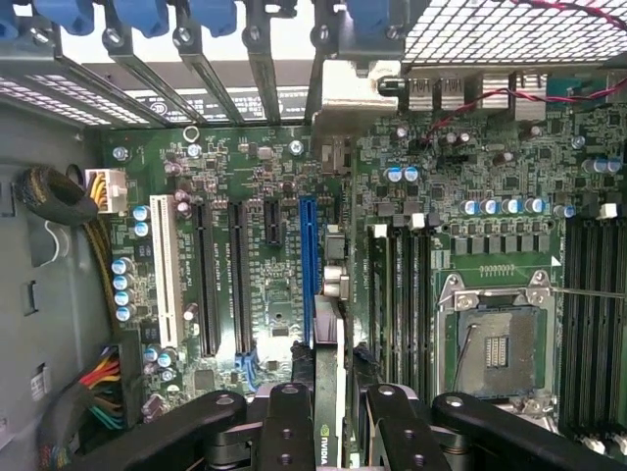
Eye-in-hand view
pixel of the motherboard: (245, 166)
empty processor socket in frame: Yes.
